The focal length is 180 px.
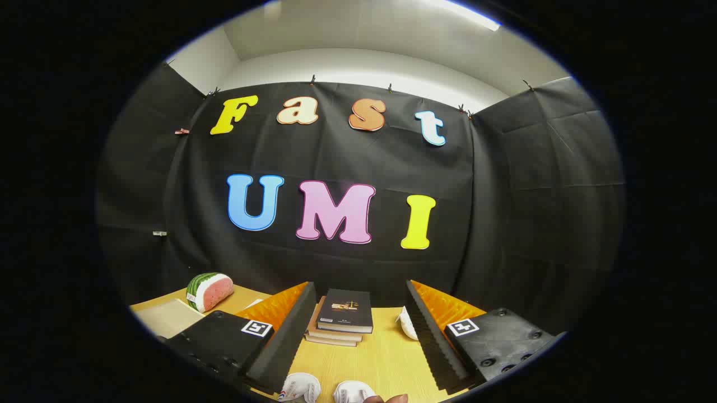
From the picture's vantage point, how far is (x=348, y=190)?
0.868m

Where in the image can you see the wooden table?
(386, 358)

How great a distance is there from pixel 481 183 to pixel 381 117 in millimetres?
750

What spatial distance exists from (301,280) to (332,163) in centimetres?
68.0

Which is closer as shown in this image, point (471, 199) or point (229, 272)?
point (229, 272)

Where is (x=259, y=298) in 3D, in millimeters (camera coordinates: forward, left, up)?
(628, 464, -459)

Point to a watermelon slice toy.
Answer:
(210, 291)

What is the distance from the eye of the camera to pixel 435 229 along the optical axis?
0.917 m

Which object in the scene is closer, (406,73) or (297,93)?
(297,93)

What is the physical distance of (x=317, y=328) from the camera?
0.413 meters

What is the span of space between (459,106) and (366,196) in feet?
3.504

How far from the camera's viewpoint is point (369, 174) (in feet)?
2.918

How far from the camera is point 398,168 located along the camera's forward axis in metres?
0.911

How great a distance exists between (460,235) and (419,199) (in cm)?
35.1

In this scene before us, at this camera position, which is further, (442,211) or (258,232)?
(442,211)

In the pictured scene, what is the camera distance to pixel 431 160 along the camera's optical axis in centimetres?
94.2

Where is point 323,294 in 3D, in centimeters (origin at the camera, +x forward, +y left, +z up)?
(80.9, 19.8, -48.8)

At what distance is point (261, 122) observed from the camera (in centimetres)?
84.0

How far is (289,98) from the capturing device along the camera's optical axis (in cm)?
86.7
